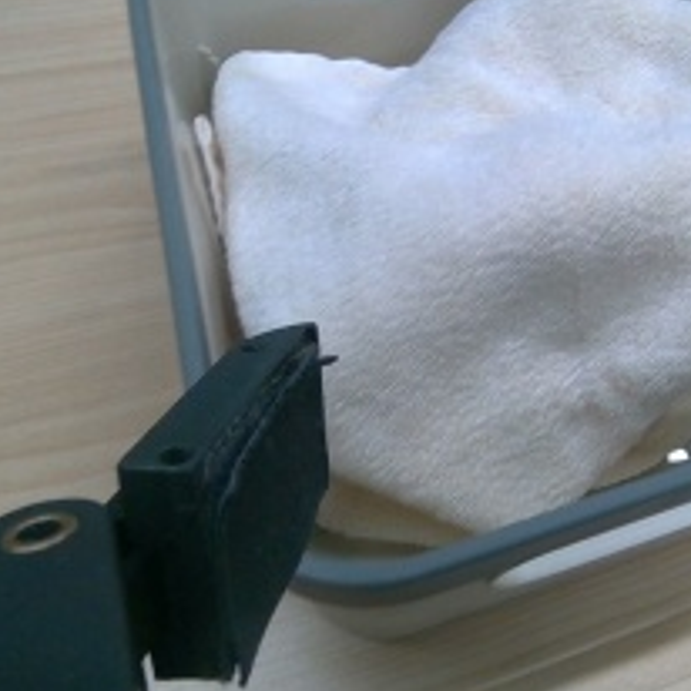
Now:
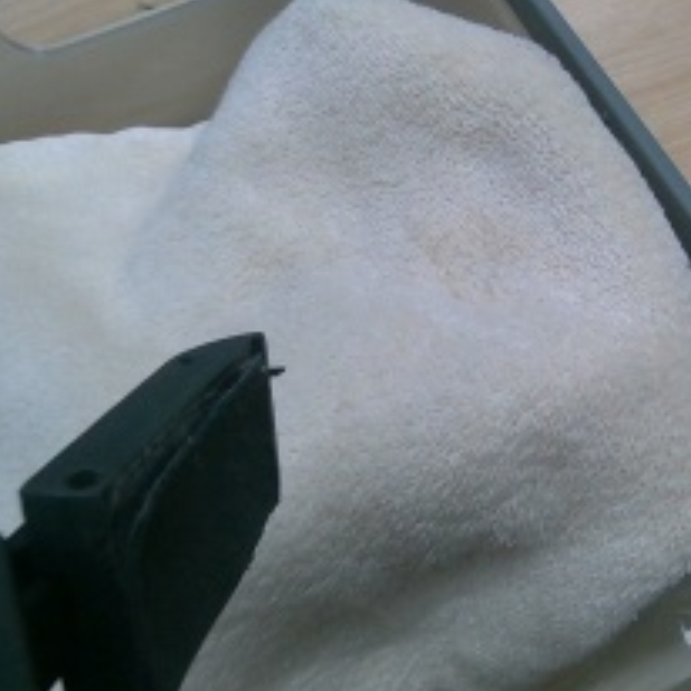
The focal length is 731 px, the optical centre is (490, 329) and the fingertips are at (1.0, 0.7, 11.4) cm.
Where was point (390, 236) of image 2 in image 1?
[589, 100]
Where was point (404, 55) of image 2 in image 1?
out of view
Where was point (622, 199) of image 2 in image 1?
out of view
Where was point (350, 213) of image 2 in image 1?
[557, 88]
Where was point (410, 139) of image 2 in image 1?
[607, 46]
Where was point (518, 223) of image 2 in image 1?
[681, 97]
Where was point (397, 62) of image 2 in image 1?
out of view
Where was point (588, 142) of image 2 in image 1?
out of view
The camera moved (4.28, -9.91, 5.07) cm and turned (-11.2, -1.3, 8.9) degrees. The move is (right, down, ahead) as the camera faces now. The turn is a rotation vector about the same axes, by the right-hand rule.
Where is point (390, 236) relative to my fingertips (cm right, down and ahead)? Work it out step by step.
In image 1: (589, 100)
Lens distortion: small
With the camera's turn undone = (589, 100) rotated by (11.2, 1.3, -8.9) degrees = (564, -86)
Parallax in y = -86 - 236 = -322 px
Pixels from centre = -86 - 329 = -415 px
Depth = (focal length * move down - pixels from centre * move ahead) / parallax = (731 * (-9.91) - (-415) * 5.07) / (-322) = (-7244.21 - (-2104.05)) / (-322) = -5140.16 / (-322) = 16.0 cm
Right of the camera = (x - centre x) * depth / focal length = (390 - 490) * 16.0 / 731 = -2.2 cm
Down from the camera = (y - centre y) * depth / focal length = (236 - 329) * 16.0 / 731 = -2.0 cm
From the fingertips = (right, down, depth) - fingertips = (-2.2, -2.0, 16.0) - (1.0, 0.7, 11.4) = (-3.2, -2.7, 4.6) cm
If I closed now, would that point be between the fingertips? no
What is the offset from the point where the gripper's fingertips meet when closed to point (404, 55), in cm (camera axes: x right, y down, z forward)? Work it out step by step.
In image 1: out of view, so can't triangulate
Depth by eye ~ 16.3 cm
Right of the camera = (x - centre x) * depth / focal length = (404 - 490) * 16.3 / 731 = -1.9 cm
Down from the camera = (y - centre y) * depth / focal length = (55 - 329) * 16.3 / 731 = -6.1 cm
From the fingertips = (right, down, depth) - fingertips = (-1.9, -6.1, 16.3) - (1.0, 0.7, 11.4) = (-2.9, -6.8, 4.9) cm
If I closed now, would that point be between the fingertips? no
